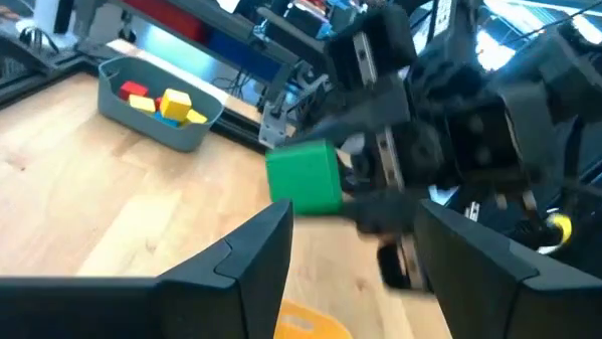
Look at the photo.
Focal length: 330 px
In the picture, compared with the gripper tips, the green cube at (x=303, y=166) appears higher.
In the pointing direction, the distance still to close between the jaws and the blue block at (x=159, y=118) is 34 centimeters.
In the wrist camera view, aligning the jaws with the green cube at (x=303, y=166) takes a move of 2 centimeters left and 0 centimeters up.
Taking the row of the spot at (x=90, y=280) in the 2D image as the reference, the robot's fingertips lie above it.
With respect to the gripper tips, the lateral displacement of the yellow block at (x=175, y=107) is 21 centimeters left.
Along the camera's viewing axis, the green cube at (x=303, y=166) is 15 centimeters out.
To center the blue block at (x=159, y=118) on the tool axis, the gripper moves 24 centimeters left and 4 centimeters down.
